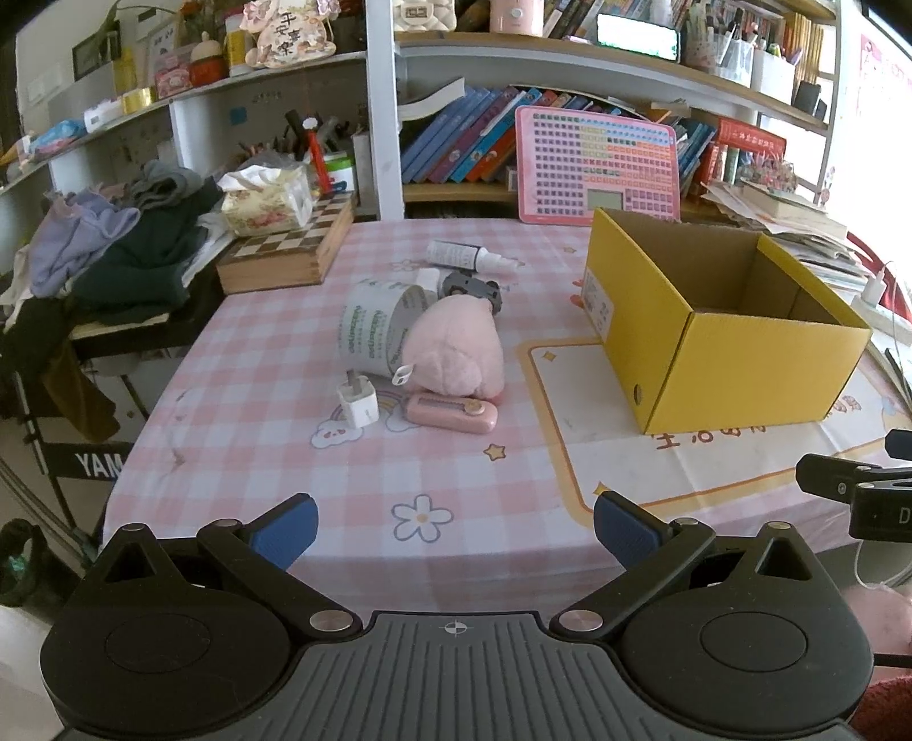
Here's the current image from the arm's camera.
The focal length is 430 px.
lens-to-wooden chessboard box at (285, 253) distance: 48 centimeters.
lens-to-white charger plug distance: 31 centimeters.
lens-to-open yellow cardboard box at (735, 365) distance: 27 centimeters.
lens-to-pink plush toy distance: 31 centimeters.
lens-to-tape roll distance: 32 centimeters.
lens-to-pink flat gadget distance: 32 centimeters.
the white charger plug long side: 4 centimeters.
the white charger plug physical width: 3 centimeters.
